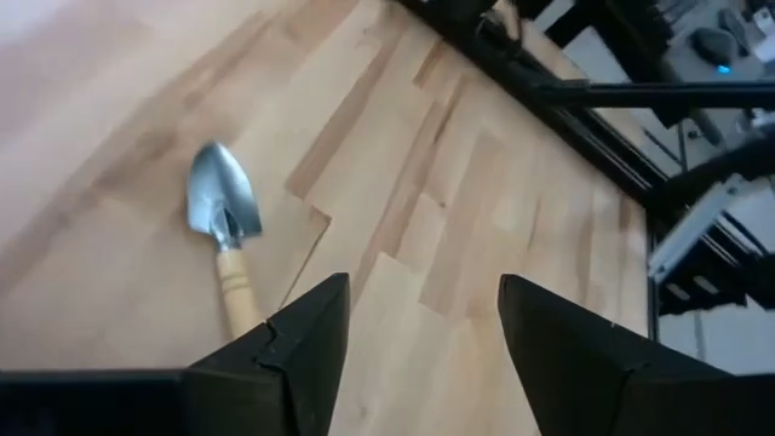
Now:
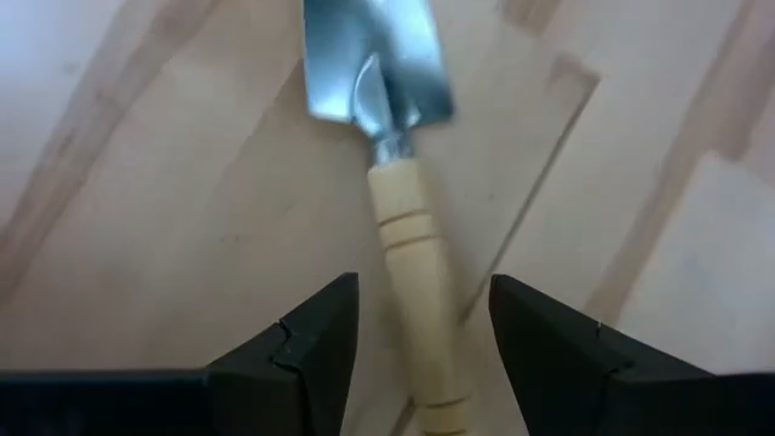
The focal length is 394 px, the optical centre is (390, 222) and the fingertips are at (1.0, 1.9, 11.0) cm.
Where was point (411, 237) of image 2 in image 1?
[238, 286]
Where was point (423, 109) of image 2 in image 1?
[245, 229]
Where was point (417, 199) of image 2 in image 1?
[241, 268]
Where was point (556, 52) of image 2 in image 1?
[310, 205]
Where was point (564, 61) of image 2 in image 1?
[314, 209]
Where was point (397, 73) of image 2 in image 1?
[237, 211]
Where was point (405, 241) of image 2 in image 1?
[235, 287]
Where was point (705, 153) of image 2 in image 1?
[380, 252]
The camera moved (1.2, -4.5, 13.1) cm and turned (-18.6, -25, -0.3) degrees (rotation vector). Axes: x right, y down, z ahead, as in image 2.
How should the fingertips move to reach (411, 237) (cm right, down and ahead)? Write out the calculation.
Same point in image 1: (238, 286)
Lens distortion: small
With the camera's turn undone = (238, 286) rotated by (18.6, 25, 0.3) degrees = (418, 155)
Shift in y = 155 − 237 = -82 px
Pixels from centre = 155 − 222 = -67 px
Depth = (focal length × move down − pixels from centre × move ahead) ÷ shift = (394 × (-4.5) − (-67) × 13.1) ÷ (-82) = (-1773 − (-877.7)) ÷ (-82) = -895.3 ÷ (-82) = 10.9 cm
Right of the camera = (x − centre x) × depth ÷ focal length = (411 − 390) × 10.9 ÷ 394 = 0.6 cm
Down from the camera = (y − centre y) × depth ÷ focal length = (237 − 222) × 10.9 ÷ 394 = 0.4 cm
From the fingertips = (right, down, depth) − fingertips = (0.6, 0.4, 10.9) − (1.0, 1.9, 11.0) = (-0.4, -1.5, -0.1) cm
Between the fingers? maybe
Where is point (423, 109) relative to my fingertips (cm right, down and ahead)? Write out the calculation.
Same point in image 1: (245, 229)
Lens distortion: small, but the parallax is too slight for a reliable depth
Estimated depth ≈ 11.8 cm
Right of the camera = (x − centre x) × depth ÷ focal length = (423 − 390) × 11.8 ÷ 394 = 1.0 cm
Down from the camera = (y − centre y) × depth ÷ focal length = (109 − 222) × 11.8 ÷ 394 = -3.4 cm
From the fingertips = (right, down, depth) − fingertips = (1.0, -3.4, 11.8) − (1.0, 1.9, 11.0) = (0.0, -5.3, 0.8) cm
Between the fingers? no
